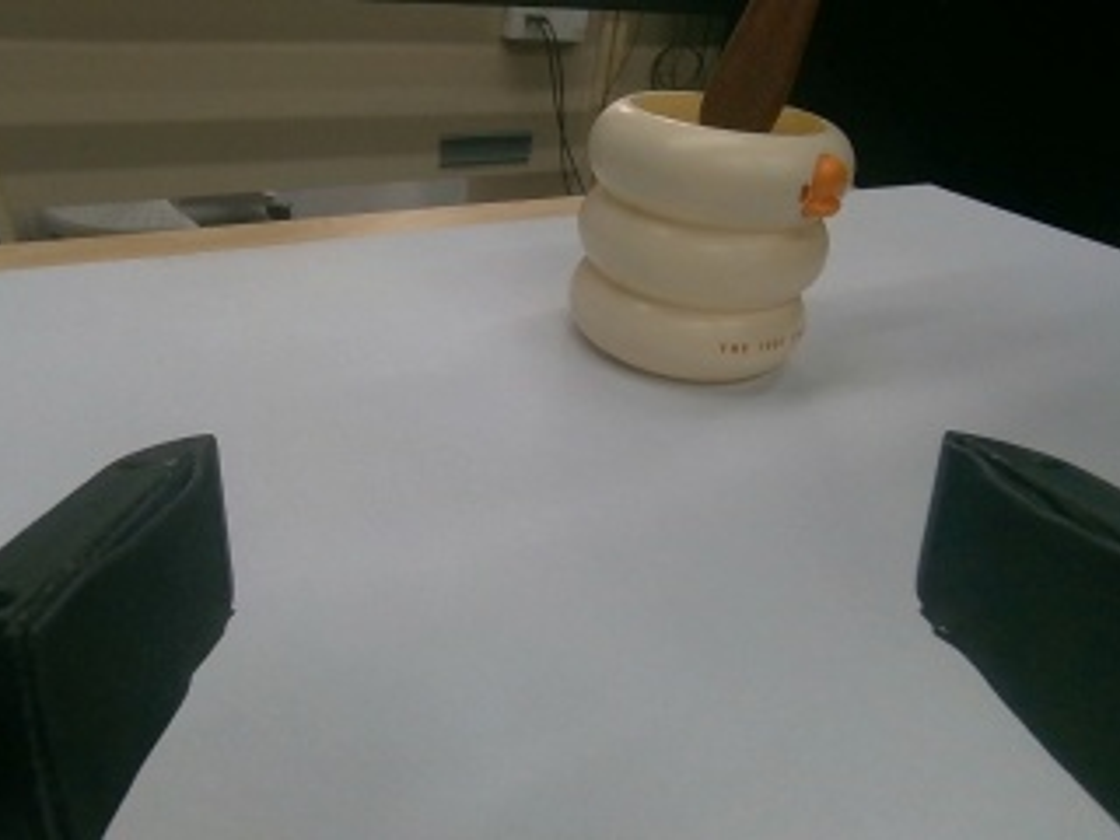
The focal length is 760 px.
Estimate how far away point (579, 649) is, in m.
0.193
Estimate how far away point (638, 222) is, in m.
0.289
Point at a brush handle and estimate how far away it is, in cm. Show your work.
Pixel: (743, 99)
Edge pixels: (726, 51), (796, 74)
Apparent size = √((796 − 726)² + (74 − 51)²) = 74 px
True size ≈ 2.8 cm
Depth = focal length × true size ÷ apparent size = 760 × 2.8 ÷ 74 = 28.8 cm
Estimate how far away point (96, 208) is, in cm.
130.2
